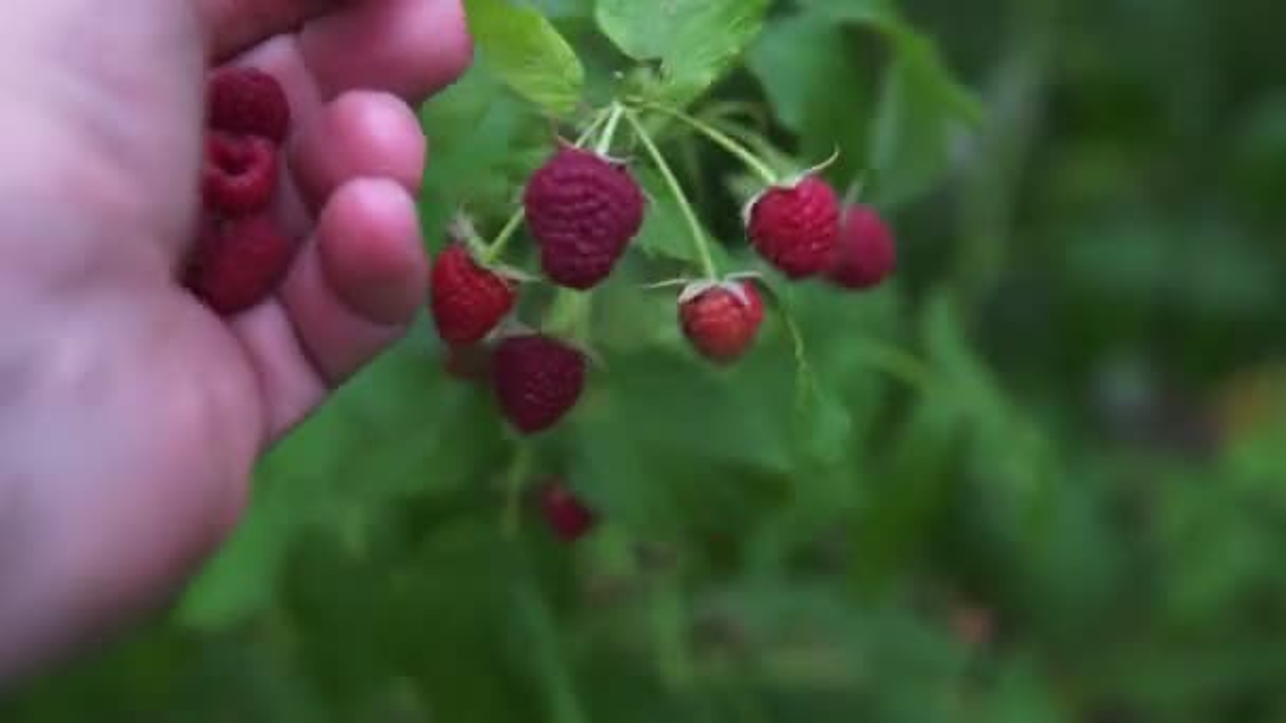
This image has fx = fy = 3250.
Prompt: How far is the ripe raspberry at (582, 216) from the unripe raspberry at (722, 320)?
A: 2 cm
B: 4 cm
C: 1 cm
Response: B

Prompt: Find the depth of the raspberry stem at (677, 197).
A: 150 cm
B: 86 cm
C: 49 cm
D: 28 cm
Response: C

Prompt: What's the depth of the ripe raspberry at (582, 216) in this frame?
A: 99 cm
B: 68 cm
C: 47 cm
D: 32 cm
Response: C

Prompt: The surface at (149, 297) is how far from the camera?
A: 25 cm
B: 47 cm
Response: B

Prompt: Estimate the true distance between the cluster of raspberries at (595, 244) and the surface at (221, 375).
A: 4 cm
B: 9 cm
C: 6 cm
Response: C

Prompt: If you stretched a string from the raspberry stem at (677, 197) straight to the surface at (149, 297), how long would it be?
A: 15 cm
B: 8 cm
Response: B

